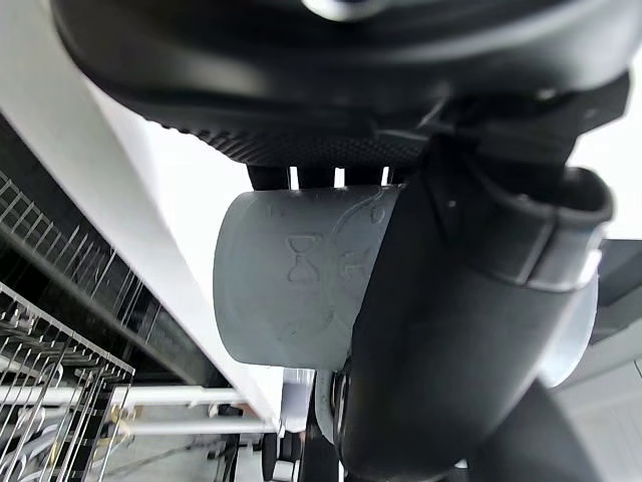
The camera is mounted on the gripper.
the spot at (x=526, y=77) z distance from camera - 4.1cm
the spot at (x=335, y=148) z distance from camera - 7.2cm
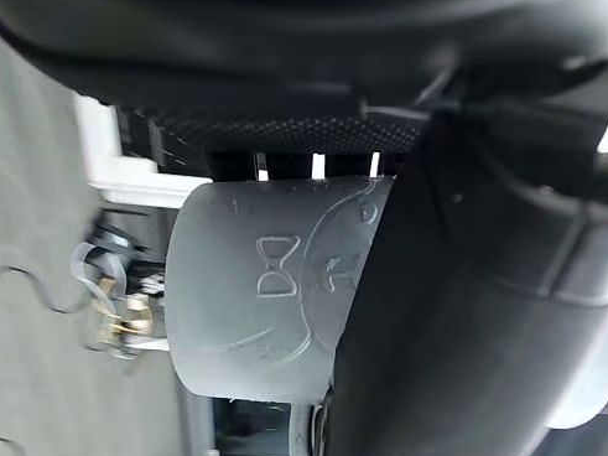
the spot at (x=190, y=260) z distance from camera - 8.7cm
the spot at (x=331, y=262) z distance from camera - 7.8cm
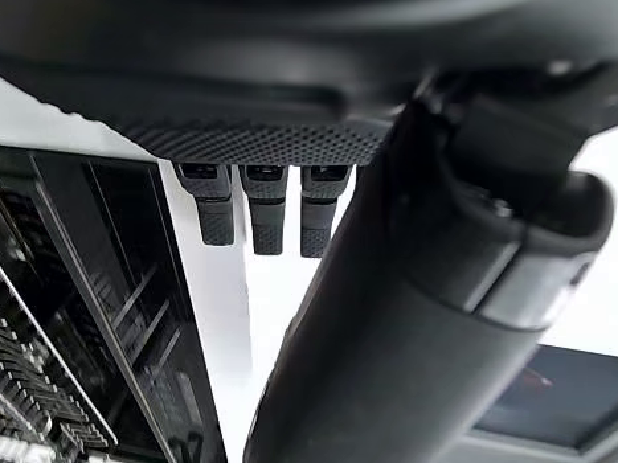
the spot at (x=4, y=381) z distance from camera - 44.8cm
the spot at (x=309, y=144) z distance from camera - 8.9cm
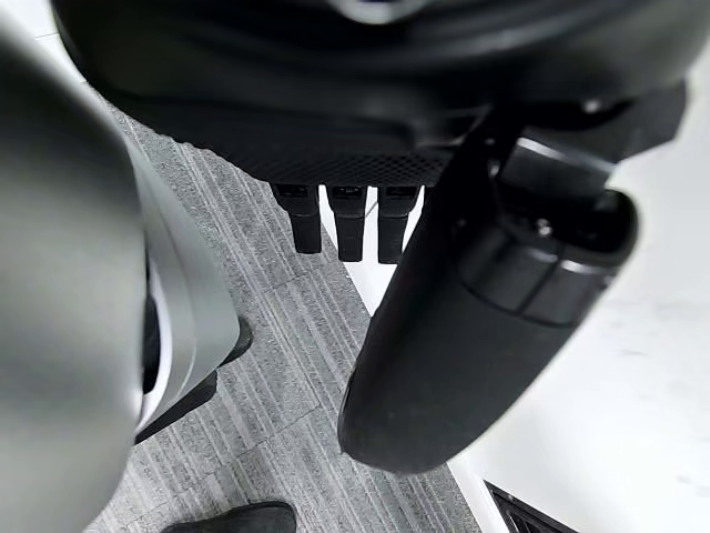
the spot at (x=220, y=254) z distance from camera - 54.2cm
the spot at (x=687, y=462) z distance from camera - 19.7cm
